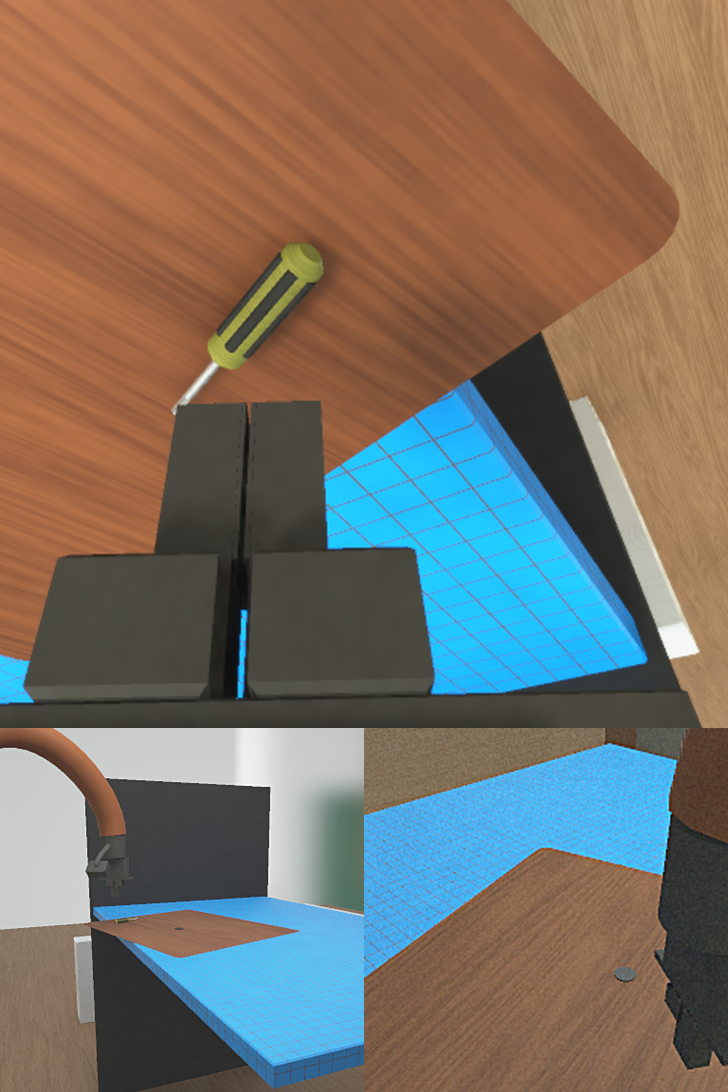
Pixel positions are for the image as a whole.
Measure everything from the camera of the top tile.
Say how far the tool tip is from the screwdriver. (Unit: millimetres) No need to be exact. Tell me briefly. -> The screwdriver sits 80 millimeters from the gripper's fingertips.
